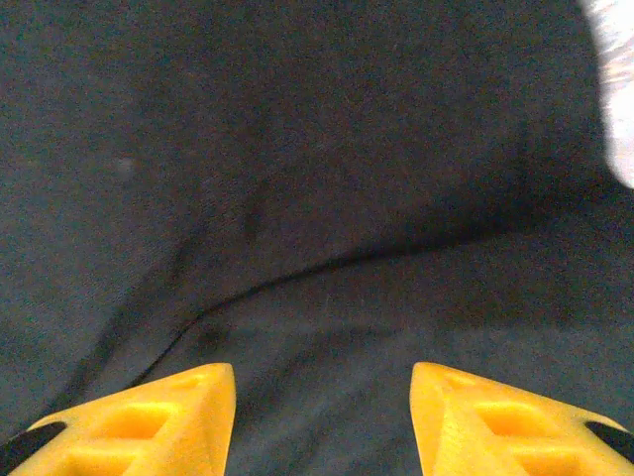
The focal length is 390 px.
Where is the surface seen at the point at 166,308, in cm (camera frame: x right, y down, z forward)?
(-4.6, 2.2, 11.6)

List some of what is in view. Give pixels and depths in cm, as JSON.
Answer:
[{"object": "black cloth", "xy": [297, 178], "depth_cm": 9.9}]

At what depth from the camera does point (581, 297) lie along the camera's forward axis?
10.6cm

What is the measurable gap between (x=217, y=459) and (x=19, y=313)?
87 mm

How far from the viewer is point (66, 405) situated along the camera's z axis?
134mm

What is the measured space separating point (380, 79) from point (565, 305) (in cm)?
7.9

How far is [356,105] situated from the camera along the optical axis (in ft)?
0.300

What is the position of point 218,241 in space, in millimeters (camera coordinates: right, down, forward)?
(-28, 2, 107)

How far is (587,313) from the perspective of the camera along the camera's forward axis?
0.352ft

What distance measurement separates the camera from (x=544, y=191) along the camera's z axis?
0.314 feet

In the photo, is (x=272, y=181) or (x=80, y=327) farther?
(x=80, y=327)

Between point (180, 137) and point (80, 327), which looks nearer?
point (180, 137)

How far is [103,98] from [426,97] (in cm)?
7.9

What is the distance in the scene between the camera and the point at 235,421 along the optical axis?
131 mm

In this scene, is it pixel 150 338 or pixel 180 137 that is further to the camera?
pixel 150 338

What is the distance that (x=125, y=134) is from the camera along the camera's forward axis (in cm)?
9.8

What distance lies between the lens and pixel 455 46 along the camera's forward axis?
0.085 m

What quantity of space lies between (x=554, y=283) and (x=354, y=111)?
71mm
